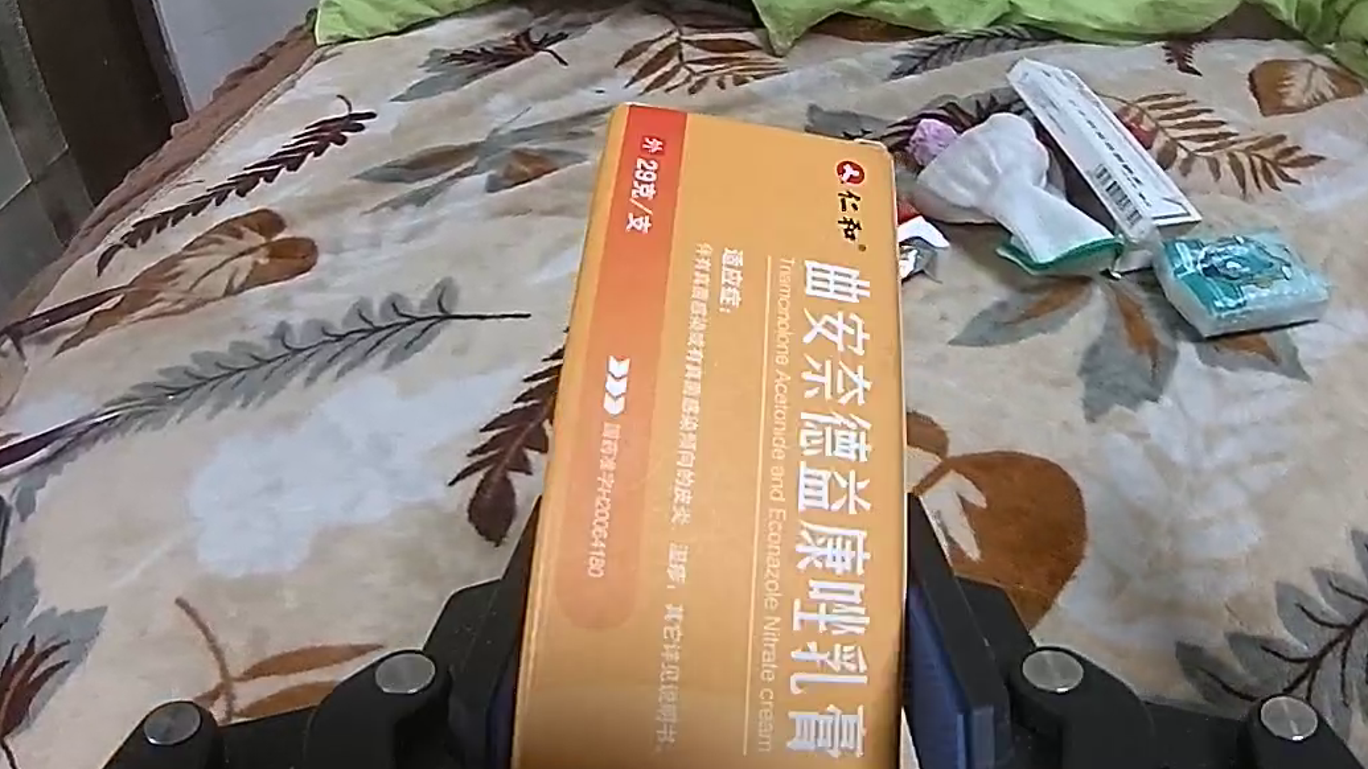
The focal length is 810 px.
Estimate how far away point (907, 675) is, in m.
0.090
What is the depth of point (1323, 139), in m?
0.427
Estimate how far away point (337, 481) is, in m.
0.266
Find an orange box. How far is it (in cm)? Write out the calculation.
Location: (721, 555)
Endpoints: (547, 474), (903, 514)
Size in pixels = sqrt((903 - 547)**2 + (514 - 474)**2) = 358 px
True size ~ 4.4 cm
Depth = focal length * true size / size in pixels = 810 * 4.4 / 358 = 10.0 cm
